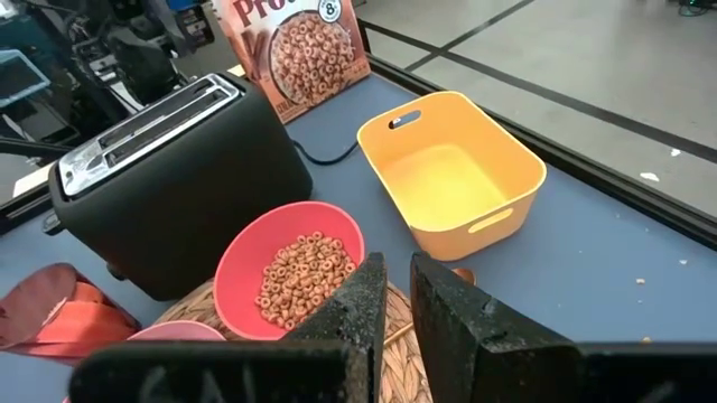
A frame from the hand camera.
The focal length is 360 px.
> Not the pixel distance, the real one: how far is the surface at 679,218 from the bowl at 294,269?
38.5 cm
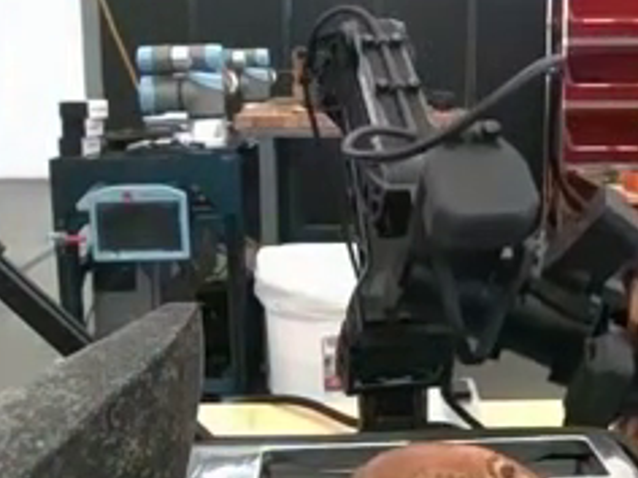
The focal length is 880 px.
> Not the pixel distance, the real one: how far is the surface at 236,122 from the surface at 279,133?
15.2 cm
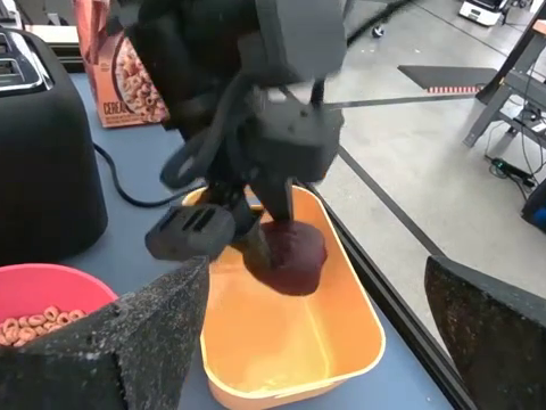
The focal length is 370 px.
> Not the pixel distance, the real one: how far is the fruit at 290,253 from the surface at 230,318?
9.8 cm
